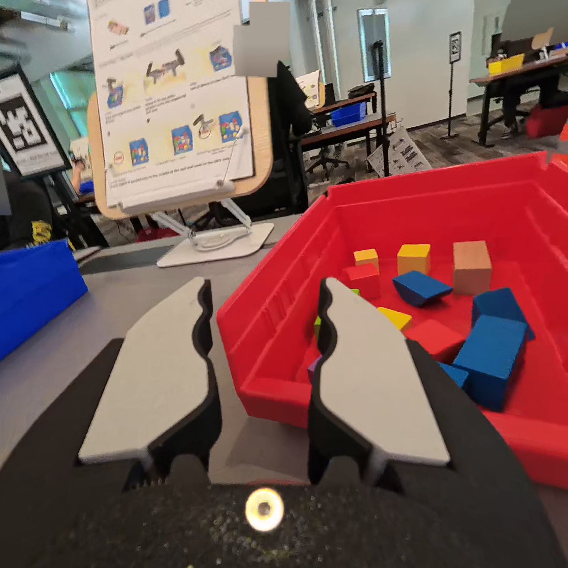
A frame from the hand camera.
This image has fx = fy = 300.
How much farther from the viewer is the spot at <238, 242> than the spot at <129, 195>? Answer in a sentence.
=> The spot at <238, 242> sits 8.8 cm further back.
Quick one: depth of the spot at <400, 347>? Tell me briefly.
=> 9.0 cm, roughly.
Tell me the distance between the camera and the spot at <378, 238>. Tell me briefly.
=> Close to 39.6 cm.
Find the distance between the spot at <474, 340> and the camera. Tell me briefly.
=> About 21.0 cm.
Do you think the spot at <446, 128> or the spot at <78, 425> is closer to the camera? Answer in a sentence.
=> The spot at <78, 425> is in front.
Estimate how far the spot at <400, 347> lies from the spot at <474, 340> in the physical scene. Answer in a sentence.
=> I get 15.5 cm.
